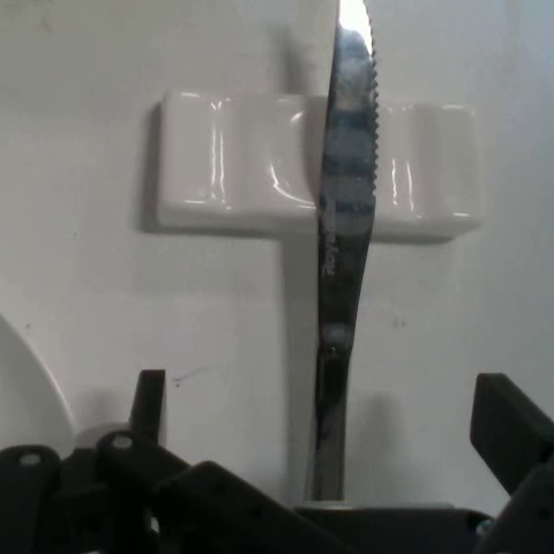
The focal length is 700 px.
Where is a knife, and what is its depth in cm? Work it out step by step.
Position in the image: (345, 254)
Endpoints: (318, 249), (368, 251)
Size in pixels = √((368 - 318)² + (251 - 249)²) = 50 px
Actual size ≈ 1.5 cm
Distance from the camera = focal length · actual size / size in pixels = 700 · 1.5 / 50 = 21.0 cm
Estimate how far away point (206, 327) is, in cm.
21.9
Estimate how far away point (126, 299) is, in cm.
21.7
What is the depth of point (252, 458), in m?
0.217
